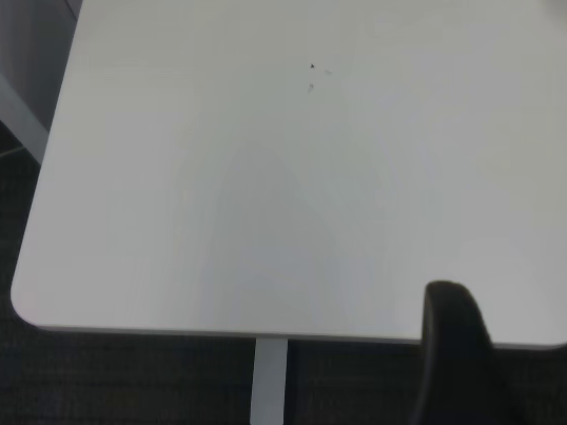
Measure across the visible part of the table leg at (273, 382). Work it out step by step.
Physical size ≈ 6.5 cm
Endpoints: (252, 381), (285, 383)
Size in pixels = √((285 − 252)² + (383 − 381)²) = 33 px
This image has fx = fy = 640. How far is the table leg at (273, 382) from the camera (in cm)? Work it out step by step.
Distance = focal length × physical size / size in pixels = 640 × 6.5 / 33 = 126.1 cm
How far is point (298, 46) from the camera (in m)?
0.58
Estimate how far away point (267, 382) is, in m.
1.29
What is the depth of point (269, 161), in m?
0.53
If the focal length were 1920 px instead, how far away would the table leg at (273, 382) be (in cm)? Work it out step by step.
Distance = focal length × physical size / size in pixels = 1920 × 6.5 / 33 = 378.2 cm
